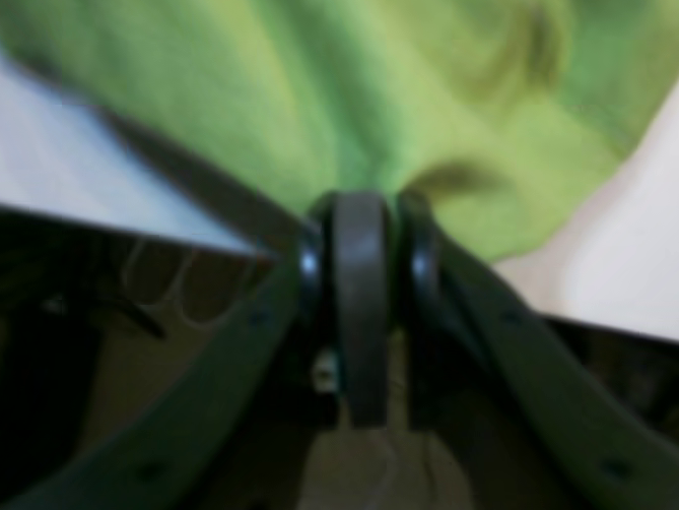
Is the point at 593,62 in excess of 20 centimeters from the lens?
no
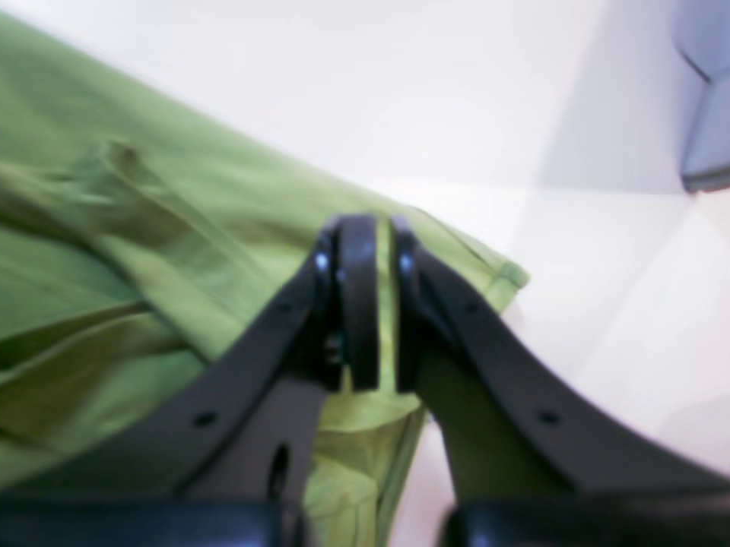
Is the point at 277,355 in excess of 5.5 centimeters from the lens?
yes
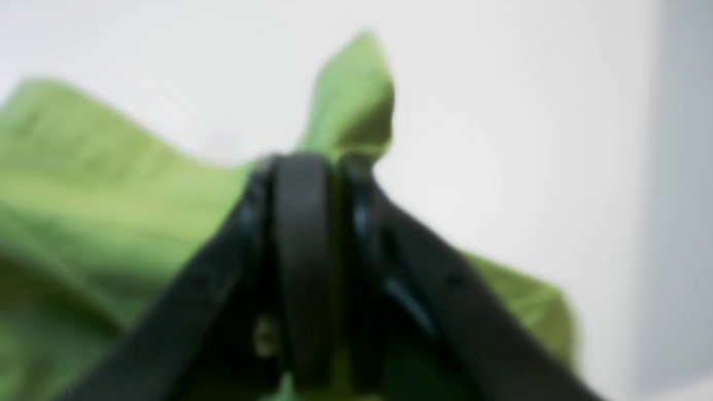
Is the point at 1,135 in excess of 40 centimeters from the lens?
no
